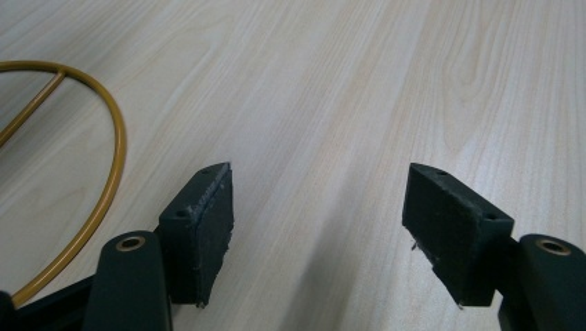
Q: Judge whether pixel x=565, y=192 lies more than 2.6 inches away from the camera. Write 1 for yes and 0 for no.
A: 1
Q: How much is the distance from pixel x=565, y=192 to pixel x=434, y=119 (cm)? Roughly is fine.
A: about 7 centimeters
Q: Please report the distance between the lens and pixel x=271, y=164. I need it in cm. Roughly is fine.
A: about 16 centimeters
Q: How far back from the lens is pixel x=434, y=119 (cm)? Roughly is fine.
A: about 17 centimeters
